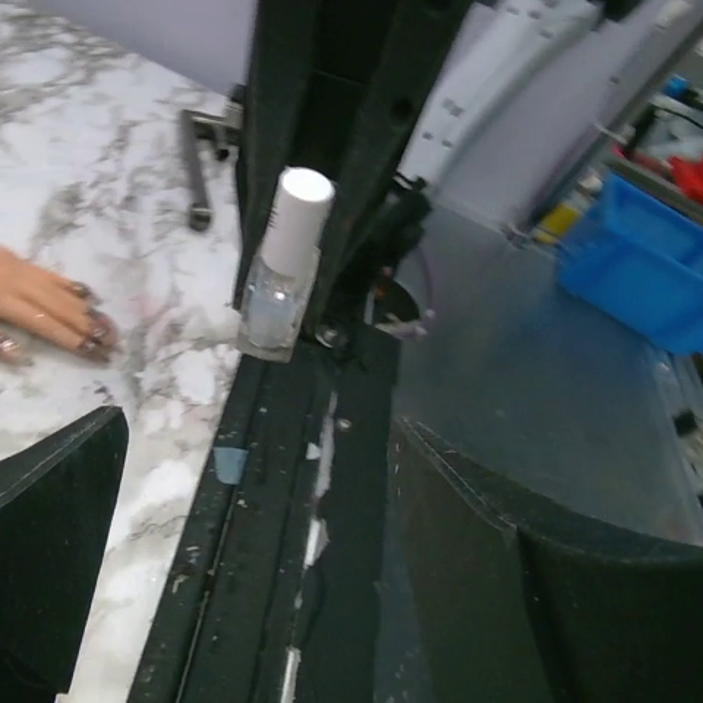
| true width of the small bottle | 2 centimetres |
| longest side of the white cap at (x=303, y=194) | 3 centimetres |
